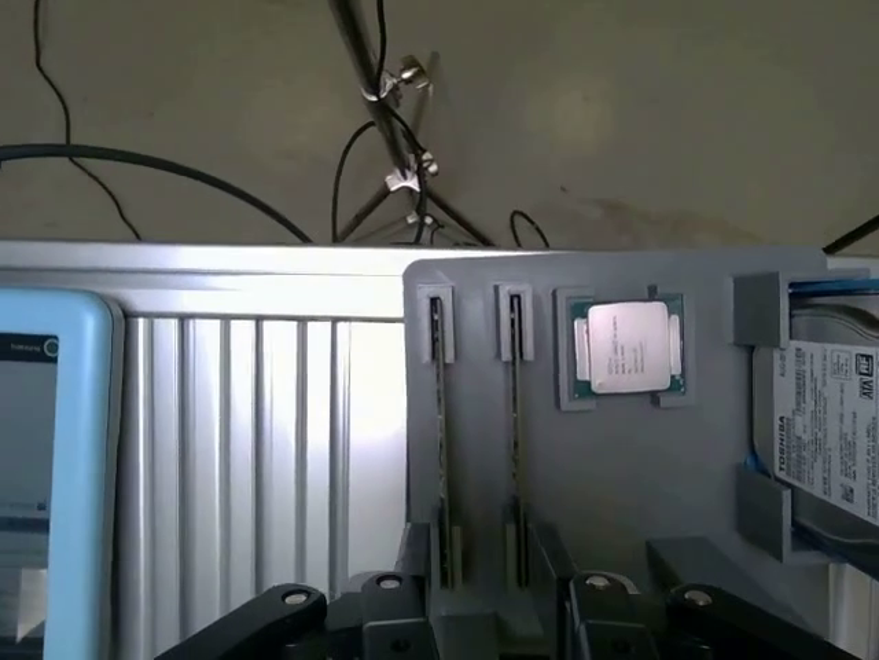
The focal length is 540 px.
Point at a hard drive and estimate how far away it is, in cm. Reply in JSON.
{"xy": [824, 426], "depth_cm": 20.9}
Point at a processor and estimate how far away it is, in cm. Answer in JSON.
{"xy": [625, 347], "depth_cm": 25.2}
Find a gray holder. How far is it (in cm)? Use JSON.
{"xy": [604, 481], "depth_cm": 26.7}
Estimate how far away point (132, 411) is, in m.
0.276
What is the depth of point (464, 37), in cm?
111.6
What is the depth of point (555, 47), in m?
1.119
